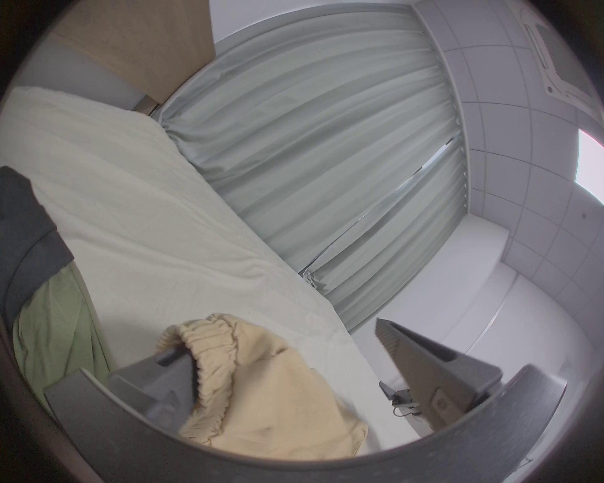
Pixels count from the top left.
(1) So how far away from us is the spot at (285, 330) in this picture? [centimetres] Answer in a sentence.
Solution: The photo places the spot at (285, 330) at a depth of 43.1 centimetres.
(2) How far is the spot at (168, 232) from where the picture was taken? [centimetres] Answer in a sentence.
Solution: The distance from the camera to the spot at (168, 232) is 27.6 centimetres.
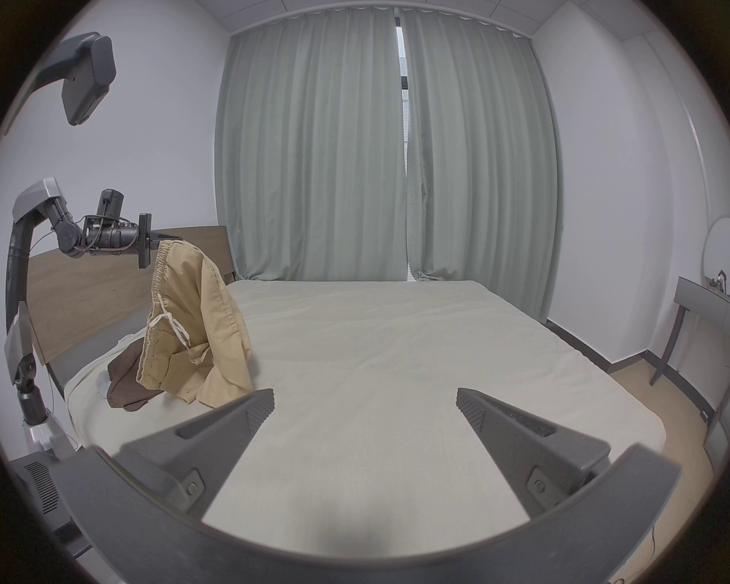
(3) So how far away from us is the spot at (360, 119) in this picture? [centimetres] Answer in a sentence.
Solution: The photo places the spot at (360, 119) at a depth of 111.3 centimetres.
(4) How far is the spot at (262, 239) from where the picture was taken? [centimetres] Answer in a sentence.
Solution: The distance from the camera to the spot at (262, 239) is 142.1 centimetres.
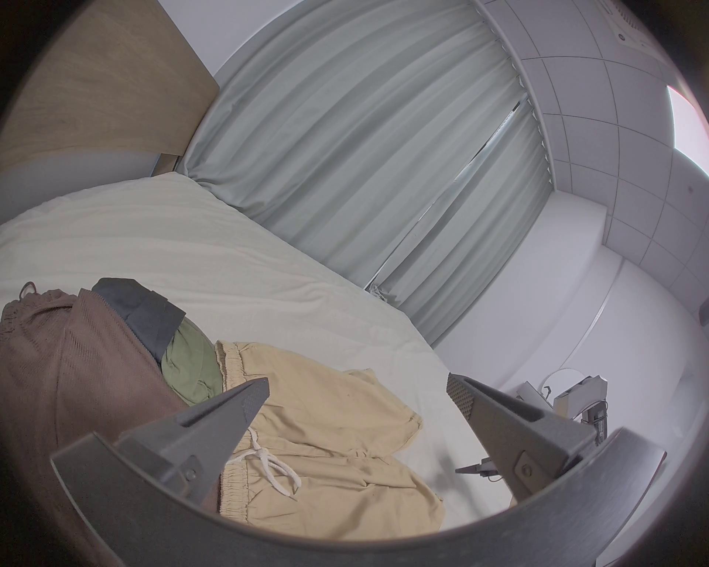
(5) So how far away from us is the spot at (502, 283) in this picture? [centimetres] Answer in a sentence.
Solution: The photo places the spot at (502, 283) at a depth of 188.8 centimetres.
(6) How far is the spot at (427, 165) from where the picture was taken? [centimetres] Answer in a sentence.
Solution: The distance from the camera to the spot at (427, 165) is 110.1 centimetres.
